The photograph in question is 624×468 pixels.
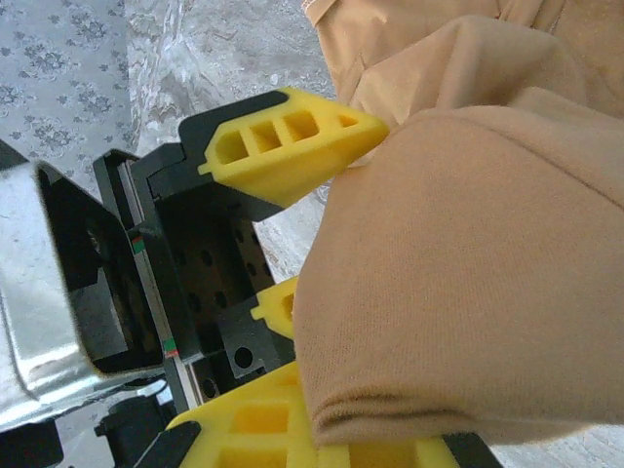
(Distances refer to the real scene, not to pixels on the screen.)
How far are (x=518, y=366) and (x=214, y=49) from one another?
0.441 metres

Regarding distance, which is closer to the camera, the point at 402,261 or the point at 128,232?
the point at 402,261

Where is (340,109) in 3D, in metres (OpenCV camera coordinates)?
(0.009, -0.042, 0.127)

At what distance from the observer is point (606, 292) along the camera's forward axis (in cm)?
6.1

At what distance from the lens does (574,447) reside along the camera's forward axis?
21.4 cm

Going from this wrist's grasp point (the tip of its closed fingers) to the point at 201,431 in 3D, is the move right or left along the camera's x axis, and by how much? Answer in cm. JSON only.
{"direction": "left", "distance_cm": 1.9}

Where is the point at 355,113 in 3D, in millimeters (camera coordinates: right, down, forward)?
(14, -41, 127)

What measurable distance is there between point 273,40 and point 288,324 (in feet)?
1.024

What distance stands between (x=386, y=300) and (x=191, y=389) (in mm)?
83

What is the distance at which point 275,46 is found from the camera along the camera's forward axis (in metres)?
0.345

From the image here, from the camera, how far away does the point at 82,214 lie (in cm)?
8.9

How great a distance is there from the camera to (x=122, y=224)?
0.409 feet

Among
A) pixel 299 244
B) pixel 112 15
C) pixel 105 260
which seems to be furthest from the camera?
pixel 112 15

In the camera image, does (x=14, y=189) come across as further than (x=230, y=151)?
No

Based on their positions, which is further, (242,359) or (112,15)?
(112,15)

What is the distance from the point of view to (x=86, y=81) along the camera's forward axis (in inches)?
24.16

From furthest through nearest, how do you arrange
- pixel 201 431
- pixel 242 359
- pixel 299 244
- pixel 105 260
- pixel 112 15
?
1. pixel 112 15
2. pixel 299 244
3. pixel 242 359
4. pixel 105 260
5. pixel 201 431

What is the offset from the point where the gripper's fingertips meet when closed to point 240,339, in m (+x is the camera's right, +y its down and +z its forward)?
(-0.023, -0.004, 0.021)

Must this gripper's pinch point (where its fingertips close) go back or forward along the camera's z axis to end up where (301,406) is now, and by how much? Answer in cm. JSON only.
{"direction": "back", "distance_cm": 2.5}

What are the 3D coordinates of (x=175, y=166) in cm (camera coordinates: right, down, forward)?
(-4.4, -2.2, 12.3)

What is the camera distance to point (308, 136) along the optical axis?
135mm

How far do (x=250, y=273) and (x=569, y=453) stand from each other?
21.3cm

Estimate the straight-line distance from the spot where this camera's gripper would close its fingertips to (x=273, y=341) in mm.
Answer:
21

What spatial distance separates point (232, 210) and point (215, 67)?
0.326m

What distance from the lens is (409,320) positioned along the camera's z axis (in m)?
0.060

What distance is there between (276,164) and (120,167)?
2.31 inches

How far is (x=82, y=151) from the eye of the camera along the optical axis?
628 millimetres
